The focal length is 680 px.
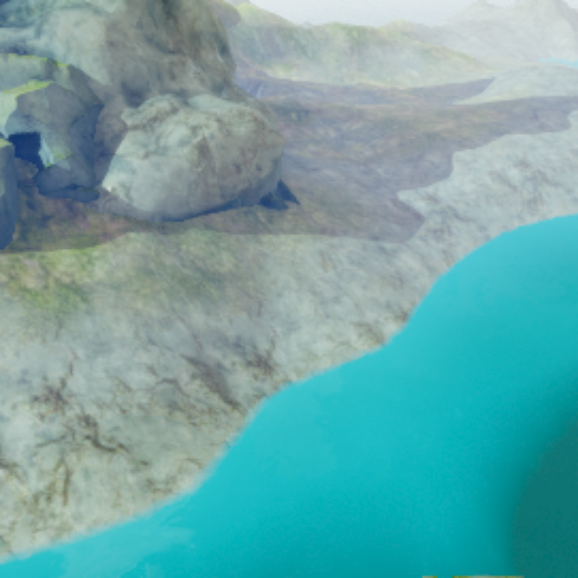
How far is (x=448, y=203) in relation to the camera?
4100cm

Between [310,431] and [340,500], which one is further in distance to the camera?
[310,431]

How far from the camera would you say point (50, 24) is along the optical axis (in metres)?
33.5

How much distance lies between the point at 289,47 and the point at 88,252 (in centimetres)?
4233

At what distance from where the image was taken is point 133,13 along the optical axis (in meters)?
34.7

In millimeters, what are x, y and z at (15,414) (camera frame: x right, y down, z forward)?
(-8896, 4431, 25790)

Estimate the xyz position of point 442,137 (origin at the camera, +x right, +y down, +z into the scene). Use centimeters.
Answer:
(1066, -1022, 4610)

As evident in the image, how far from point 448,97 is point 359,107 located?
385 inches

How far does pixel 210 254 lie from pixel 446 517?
15.4 metres

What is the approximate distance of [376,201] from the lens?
39.3 meters

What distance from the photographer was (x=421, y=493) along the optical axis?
2459cm

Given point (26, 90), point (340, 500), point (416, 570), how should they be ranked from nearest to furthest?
point (416, 570) < point (340, 500) < point (26, 90)

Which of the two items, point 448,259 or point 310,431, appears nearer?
point 310,431

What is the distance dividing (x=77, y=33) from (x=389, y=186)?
57.5 feet

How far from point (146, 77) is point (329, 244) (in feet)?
36.1

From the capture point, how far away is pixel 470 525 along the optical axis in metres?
24.2

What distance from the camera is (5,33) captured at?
113 feet

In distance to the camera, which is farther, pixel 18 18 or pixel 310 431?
pixel 18 18

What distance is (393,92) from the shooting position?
61221 millimetres

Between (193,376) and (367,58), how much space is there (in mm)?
47441

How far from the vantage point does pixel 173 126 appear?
3316 cm

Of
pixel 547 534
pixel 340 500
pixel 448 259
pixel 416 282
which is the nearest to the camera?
pixel 340 500

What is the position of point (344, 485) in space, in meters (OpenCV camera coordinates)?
(2.19, 7.38, 25.29)
